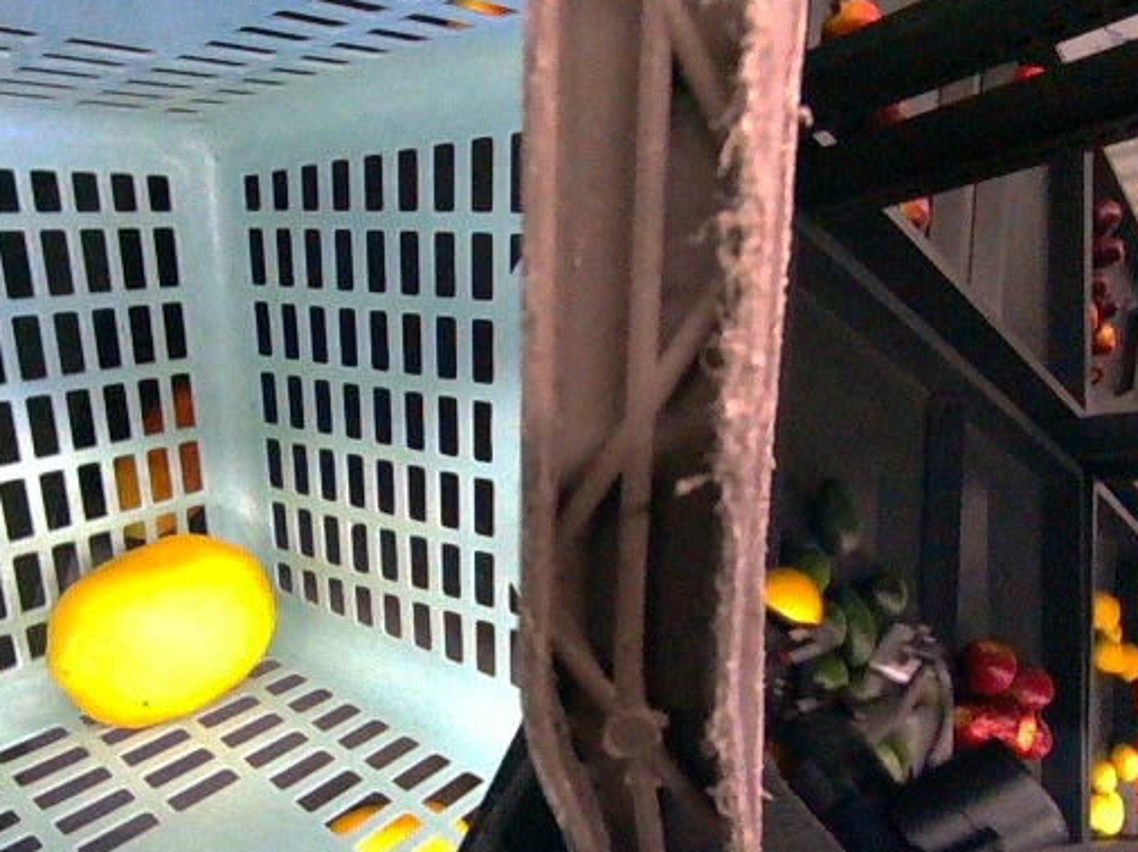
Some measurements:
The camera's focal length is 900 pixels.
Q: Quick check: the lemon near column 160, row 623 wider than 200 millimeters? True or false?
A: False
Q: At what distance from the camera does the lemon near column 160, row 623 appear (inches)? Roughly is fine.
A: 12 inches
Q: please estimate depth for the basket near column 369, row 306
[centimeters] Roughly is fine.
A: 30 centimeters
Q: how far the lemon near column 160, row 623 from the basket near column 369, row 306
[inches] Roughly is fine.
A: 5 inches
